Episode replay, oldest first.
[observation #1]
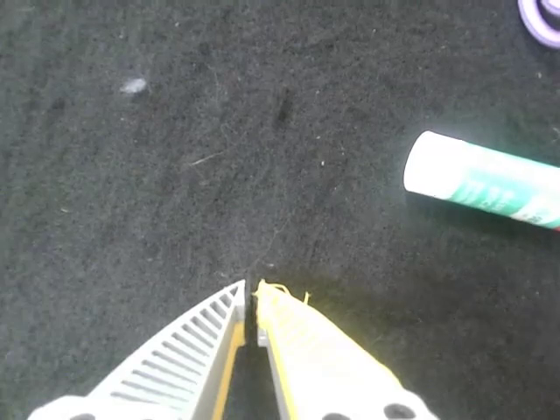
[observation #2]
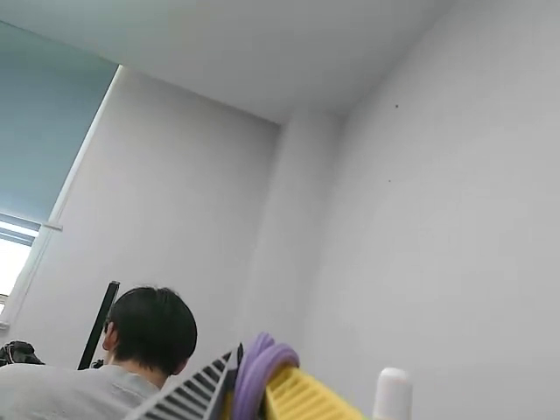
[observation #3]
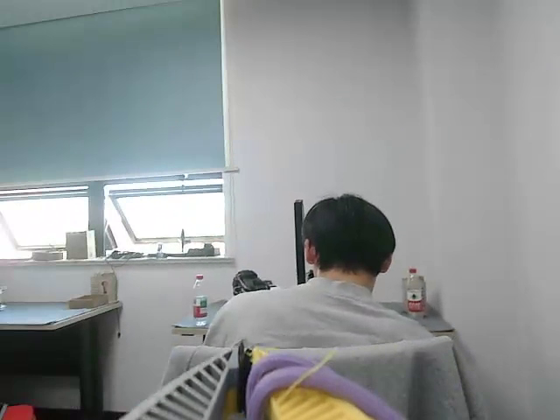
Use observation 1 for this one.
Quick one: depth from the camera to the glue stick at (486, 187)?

Around 14.0 cm.

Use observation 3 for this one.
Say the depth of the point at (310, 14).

Around 215.9 cm.

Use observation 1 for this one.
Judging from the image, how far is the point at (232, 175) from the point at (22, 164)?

Around 8.2 cm.

